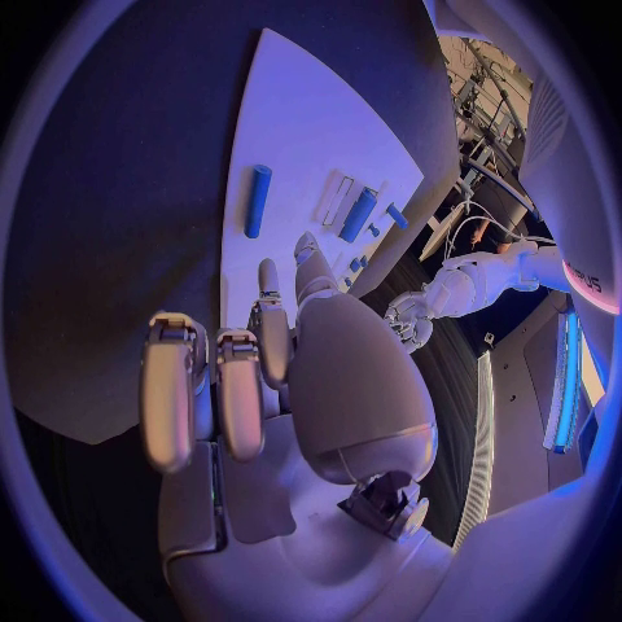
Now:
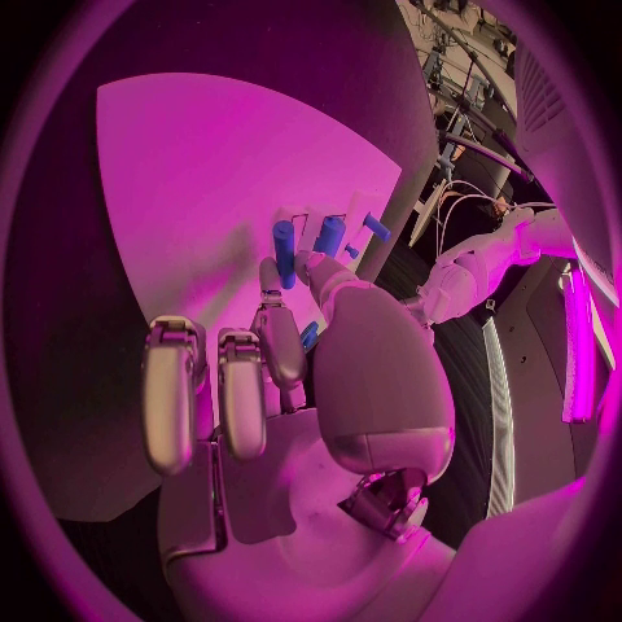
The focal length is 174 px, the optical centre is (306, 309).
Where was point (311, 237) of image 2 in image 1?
[351, 201]
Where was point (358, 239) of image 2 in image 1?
[381, 222]
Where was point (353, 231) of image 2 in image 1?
[377, 213]
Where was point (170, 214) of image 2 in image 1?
[274, 135]
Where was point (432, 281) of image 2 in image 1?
[436, 279]
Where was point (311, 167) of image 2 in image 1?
[361, 148]
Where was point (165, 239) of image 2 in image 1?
[265, 150]
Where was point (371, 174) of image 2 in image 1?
[399, 171]
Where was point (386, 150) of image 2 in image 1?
[414, 156]
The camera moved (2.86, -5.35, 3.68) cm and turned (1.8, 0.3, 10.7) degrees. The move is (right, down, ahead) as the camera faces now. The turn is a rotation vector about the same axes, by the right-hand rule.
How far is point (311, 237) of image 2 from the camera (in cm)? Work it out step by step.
In image 1: (351, 201)
Lens distortion: too large to triangulate
Estimated depth ≈ 15.5 cm
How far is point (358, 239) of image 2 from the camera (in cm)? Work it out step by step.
In image 1: (381, 222)
Lens distortion: too large to triangulate
Estimated depth ≈ 27.4 cm
